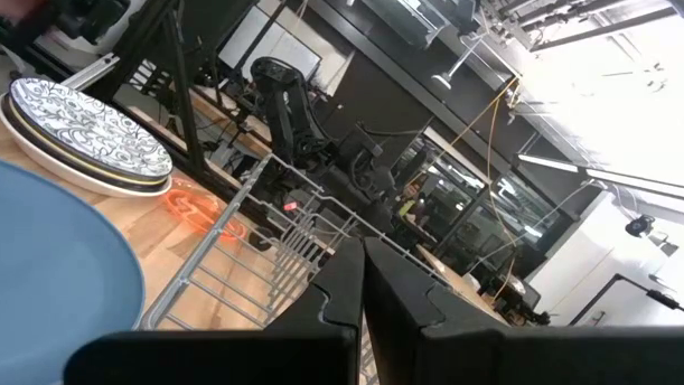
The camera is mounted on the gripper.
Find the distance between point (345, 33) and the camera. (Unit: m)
3.72 m.
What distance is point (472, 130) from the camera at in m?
4.11 m.
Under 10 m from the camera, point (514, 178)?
Yes.
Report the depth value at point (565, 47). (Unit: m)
3.26 m.
